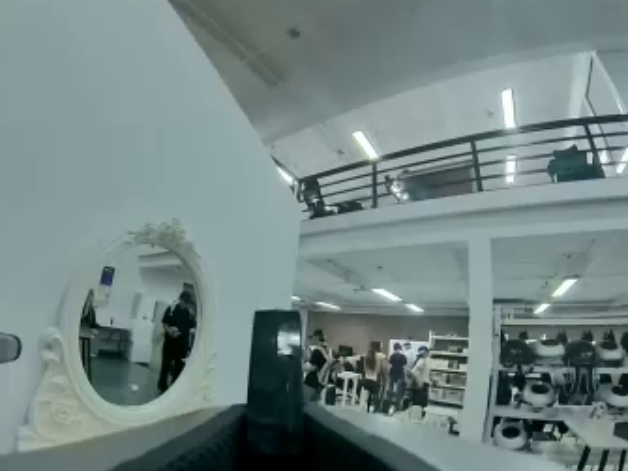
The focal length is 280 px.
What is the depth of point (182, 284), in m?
1.078
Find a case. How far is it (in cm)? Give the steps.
Pixel: (274, 363)
Endpoints: (275, 310), (275, 455)
Size in pixels = 455 - 310 = 145 px
Physical size ≈ 5.6 cm
Distance = focal length · physical size / size in pixels = 280 · 5.6 / 145 = 10.8 cm
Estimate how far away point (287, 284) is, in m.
1.562
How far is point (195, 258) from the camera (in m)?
1.043
